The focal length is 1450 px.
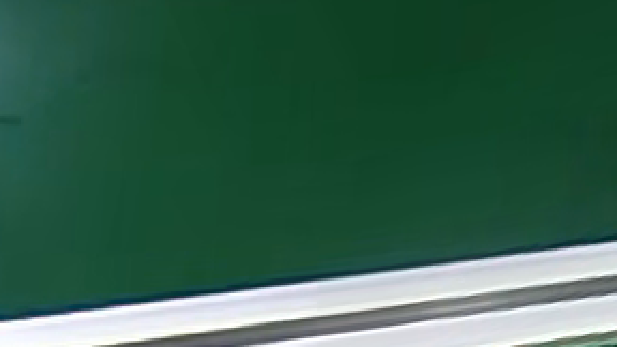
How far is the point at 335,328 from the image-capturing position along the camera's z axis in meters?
0.45

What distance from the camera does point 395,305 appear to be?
1.502 ft

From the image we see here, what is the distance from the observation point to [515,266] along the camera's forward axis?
0.47 m

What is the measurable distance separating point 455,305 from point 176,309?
8.6cm

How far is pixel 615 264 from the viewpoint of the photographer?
1.555 ft

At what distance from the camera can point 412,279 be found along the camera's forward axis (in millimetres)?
464

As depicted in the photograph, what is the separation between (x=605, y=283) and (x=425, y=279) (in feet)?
0.19

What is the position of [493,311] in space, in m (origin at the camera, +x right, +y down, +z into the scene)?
(0.058, 0.044, 0.456)

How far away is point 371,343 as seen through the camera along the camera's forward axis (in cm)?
44.5

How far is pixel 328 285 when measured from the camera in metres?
0.46

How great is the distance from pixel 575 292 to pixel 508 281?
0.02 metres

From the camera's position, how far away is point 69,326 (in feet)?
1.44

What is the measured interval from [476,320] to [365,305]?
3.5 cm

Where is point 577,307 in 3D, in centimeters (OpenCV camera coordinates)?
(8.5, 4.3, 45.7)

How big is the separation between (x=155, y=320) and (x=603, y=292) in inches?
5.60

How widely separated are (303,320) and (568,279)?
8.8 centimetres

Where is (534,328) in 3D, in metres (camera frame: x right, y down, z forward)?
(0.070, 0.049, 0.450)

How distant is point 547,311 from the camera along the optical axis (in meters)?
0.46
